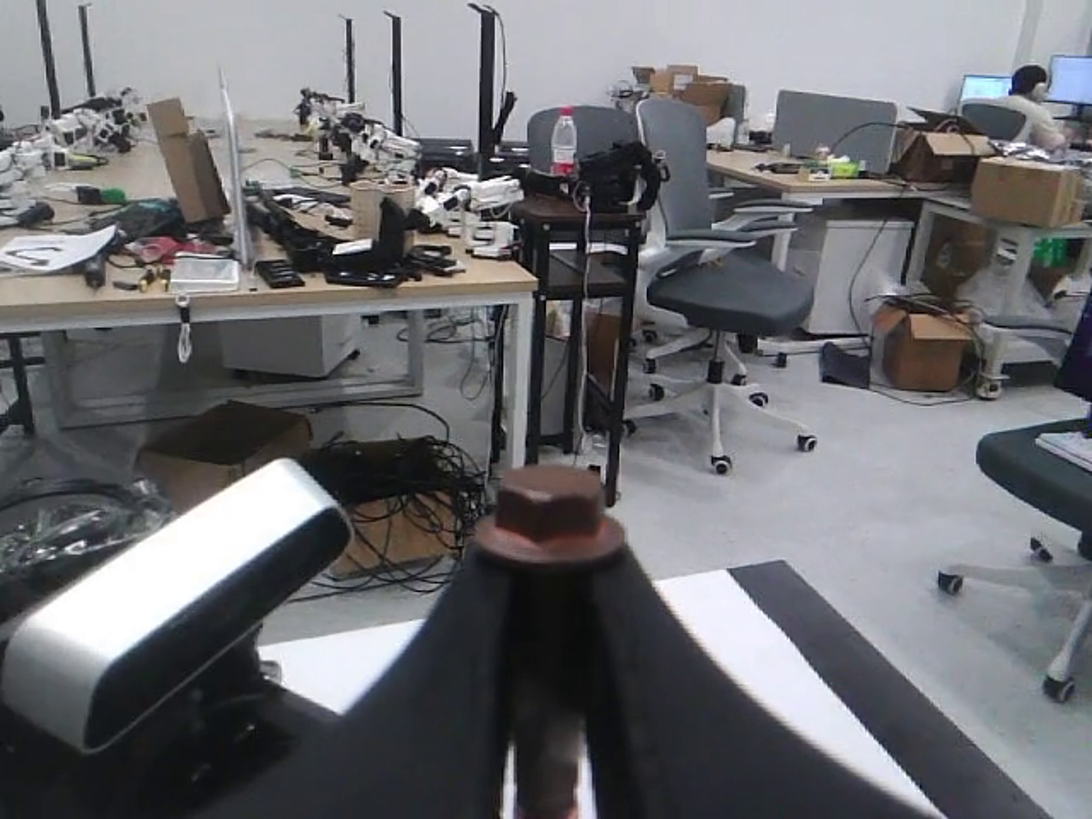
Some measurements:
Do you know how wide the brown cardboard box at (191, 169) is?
Just about 0.11 metres.
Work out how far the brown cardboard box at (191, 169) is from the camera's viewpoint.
1.93 metres from the camera.
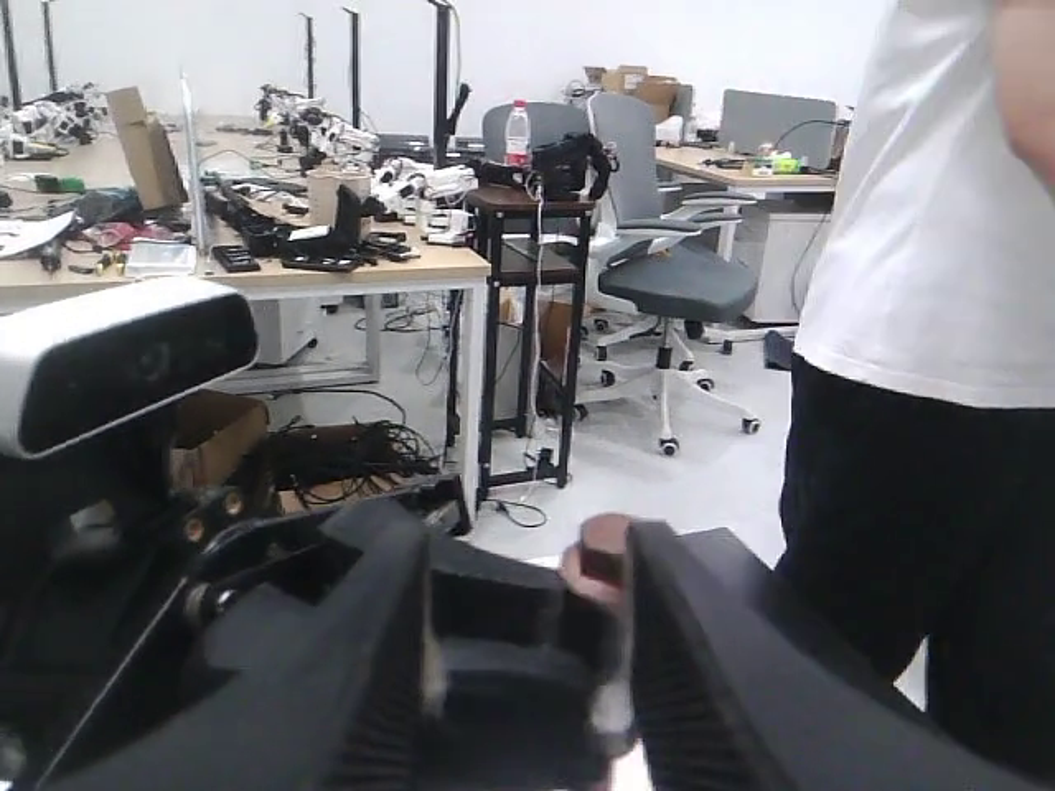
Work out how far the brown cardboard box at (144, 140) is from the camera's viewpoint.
1.89 metres from the camera.
